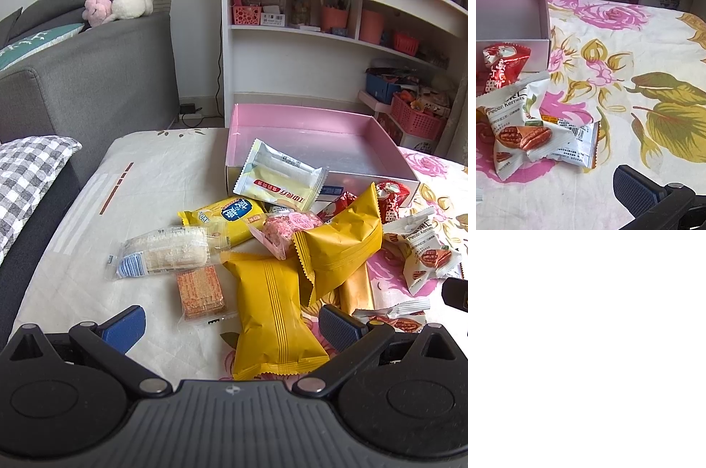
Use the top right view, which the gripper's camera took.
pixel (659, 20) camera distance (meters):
0.450
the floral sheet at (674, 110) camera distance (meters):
0.327
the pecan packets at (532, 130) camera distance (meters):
0.219
